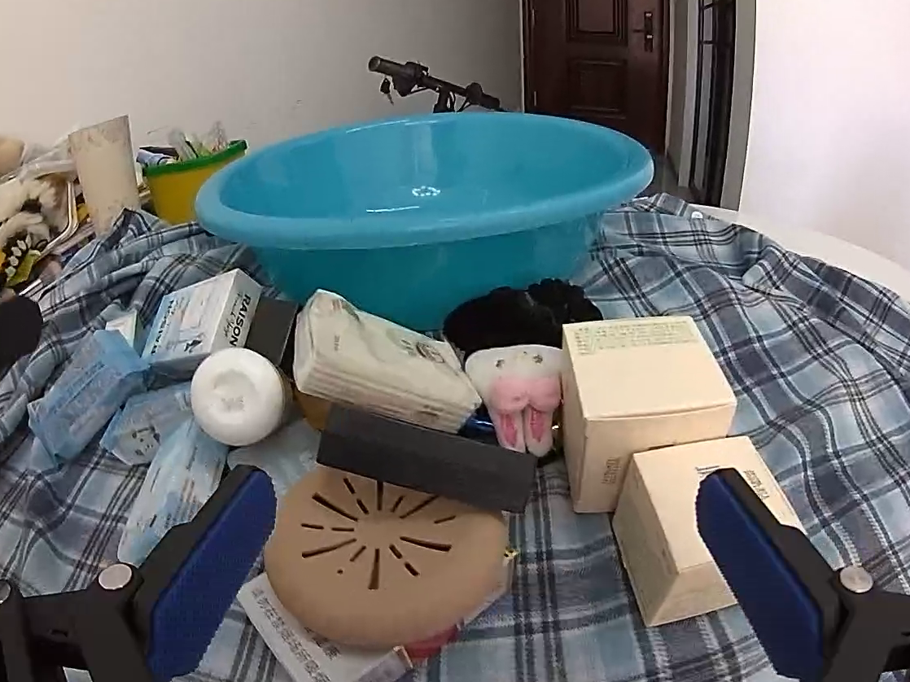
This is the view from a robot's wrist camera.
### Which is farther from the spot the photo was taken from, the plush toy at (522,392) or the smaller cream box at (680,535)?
The plush toy

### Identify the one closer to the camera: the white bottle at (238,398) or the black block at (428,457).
The black block

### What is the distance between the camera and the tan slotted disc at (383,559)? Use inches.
5.6 inches

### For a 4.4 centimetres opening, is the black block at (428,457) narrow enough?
Yes

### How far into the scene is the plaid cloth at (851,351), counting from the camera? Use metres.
0.254 metres

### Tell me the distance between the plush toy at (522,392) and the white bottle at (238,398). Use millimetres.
116 millimetres

